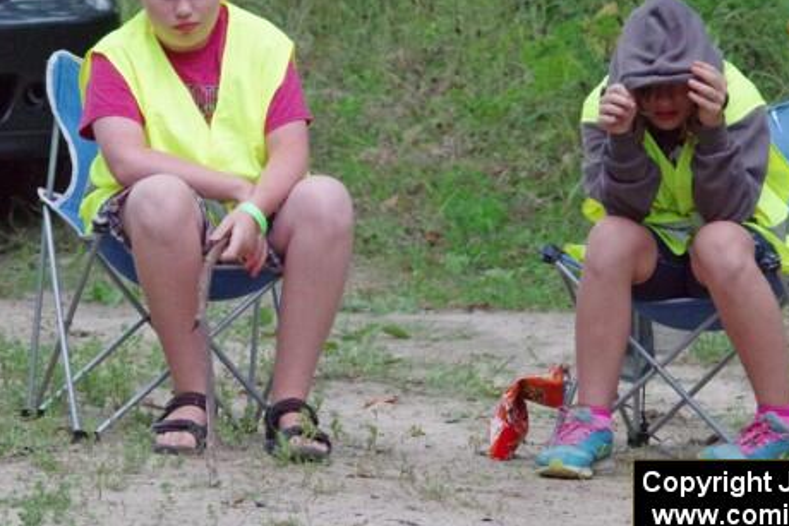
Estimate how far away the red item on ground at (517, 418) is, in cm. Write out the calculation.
Endpoints: (568, 369), (486, 451)
True span: about 23.6 cm
Span in pixels = sqrt((568 - 486)^2 + (451 - 369)^2) = 116 px
Focal length: about 4620 px
Depth = focal length * true span / span in pixels = 4620 * 23.6 / 116 = 939.9 cm
